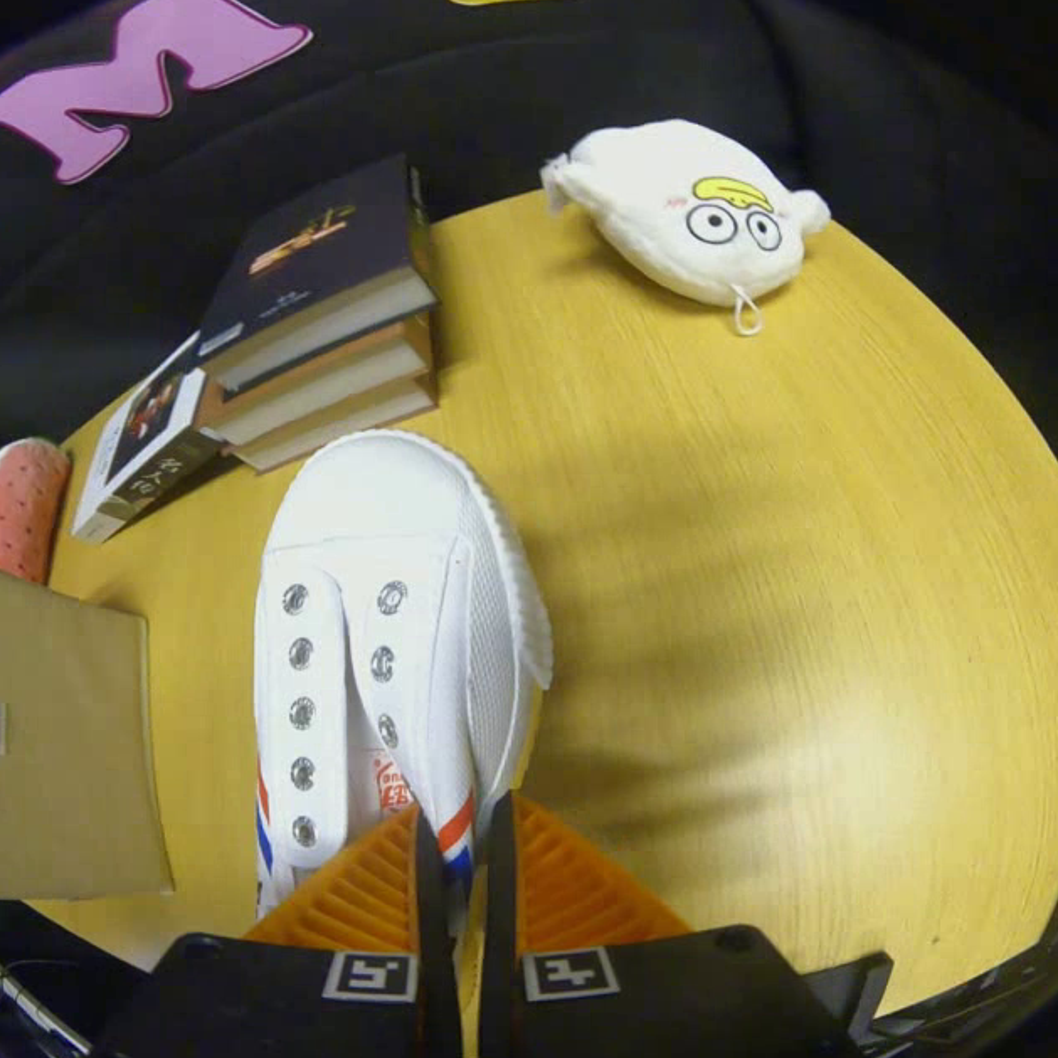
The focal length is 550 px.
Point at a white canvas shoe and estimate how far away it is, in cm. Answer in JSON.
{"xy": [389, 634], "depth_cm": 13.8}
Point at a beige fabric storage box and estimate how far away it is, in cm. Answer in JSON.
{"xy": [46, 737], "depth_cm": 28.7}
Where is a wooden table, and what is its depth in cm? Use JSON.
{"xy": [811, 634], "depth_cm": 22.6}
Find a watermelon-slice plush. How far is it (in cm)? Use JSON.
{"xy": [14, 505], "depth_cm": 52.1}
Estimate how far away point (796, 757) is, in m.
0.210
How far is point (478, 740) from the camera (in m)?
0.130
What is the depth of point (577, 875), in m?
0.096
